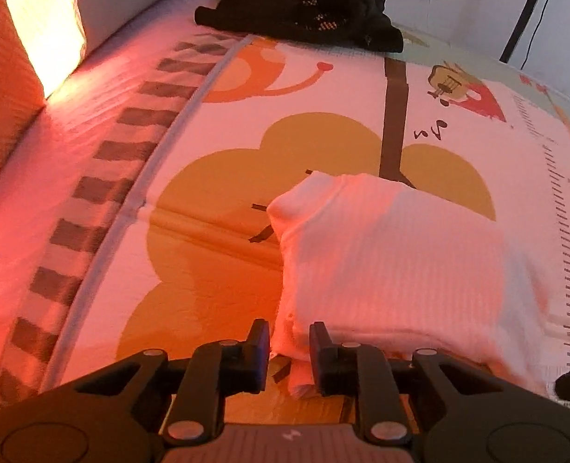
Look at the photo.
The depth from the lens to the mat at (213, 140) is 33.5 cm.
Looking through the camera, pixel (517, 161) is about 37.4 cm away.
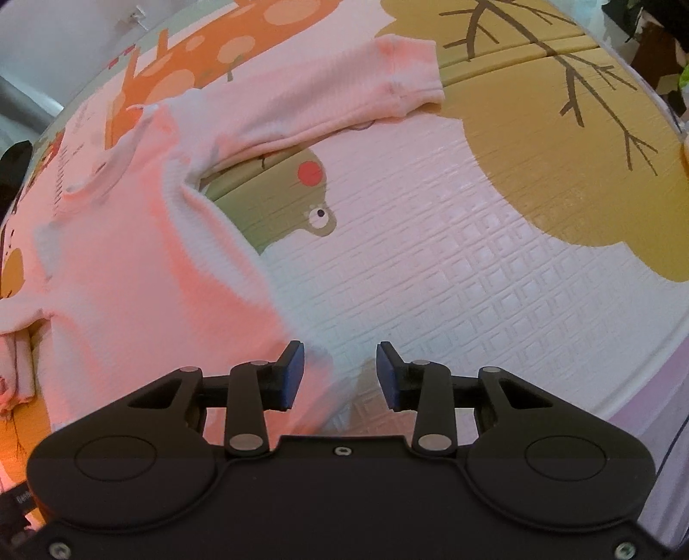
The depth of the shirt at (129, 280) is 24.1 cm.
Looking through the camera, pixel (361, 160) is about 22.9 cm away.
